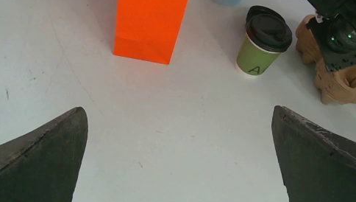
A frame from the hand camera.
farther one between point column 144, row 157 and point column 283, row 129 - Point column 144, row 157
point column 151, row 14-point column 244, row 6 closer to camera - Point column 151, row 14
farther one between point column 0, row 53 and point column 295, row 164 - Point column 0, row 53
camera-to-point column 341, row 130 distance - 25.1 inches
